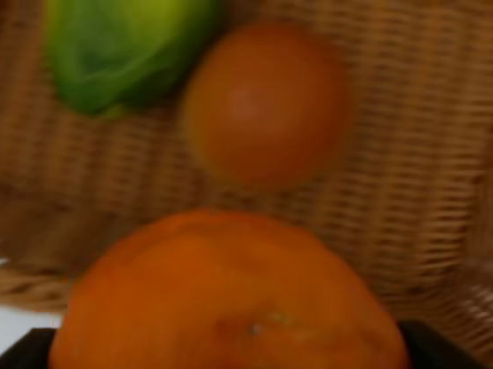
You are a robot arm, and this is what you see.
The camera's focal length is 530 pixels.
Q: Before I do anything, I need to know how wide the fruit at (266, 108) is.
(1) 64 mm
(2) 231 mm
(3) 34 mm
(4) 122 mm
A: (1)
